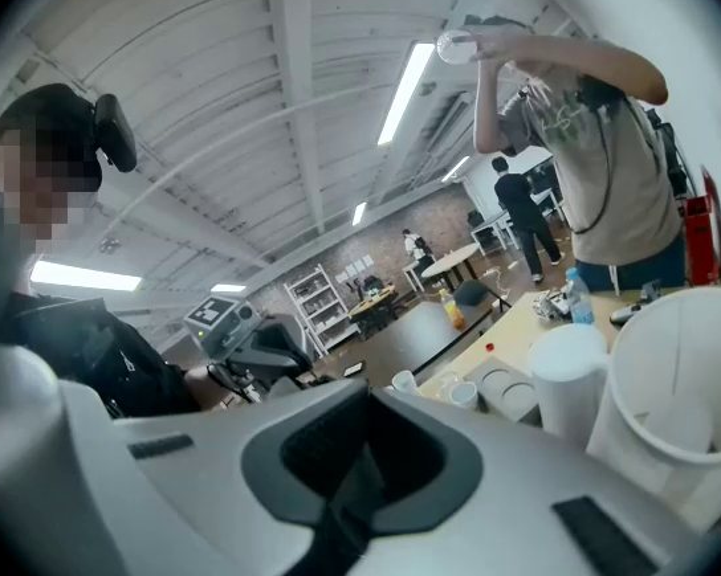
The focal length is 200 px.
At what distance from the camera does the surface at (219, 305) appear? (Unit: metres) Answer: 0.26
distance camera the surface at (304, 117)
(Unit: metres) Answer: 1.50
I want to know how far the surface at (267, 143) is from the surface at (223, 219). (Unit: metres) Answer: 1.40
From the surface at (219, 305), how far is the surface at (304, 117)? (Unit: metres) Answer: 2.10
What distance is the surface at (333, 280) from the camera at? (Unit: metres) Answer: 4.85
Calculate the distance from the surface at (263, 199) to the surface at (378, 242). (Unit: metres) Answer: 2.87
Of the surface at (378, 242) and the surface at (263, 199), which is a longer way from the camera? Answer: surface at (378, 242)
